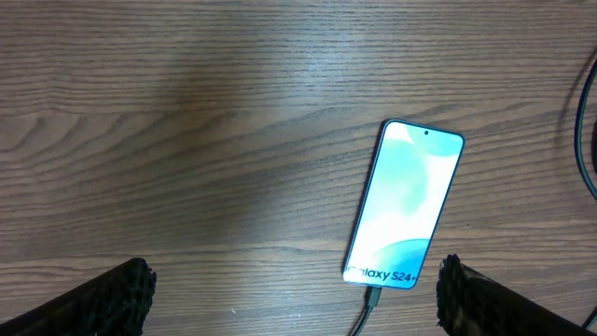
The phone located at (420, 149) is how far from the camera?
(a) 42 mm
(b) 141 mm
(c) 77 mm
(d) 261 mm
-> (d)
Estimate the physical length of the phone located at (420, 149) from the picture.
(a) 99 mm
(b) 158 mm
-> (b)
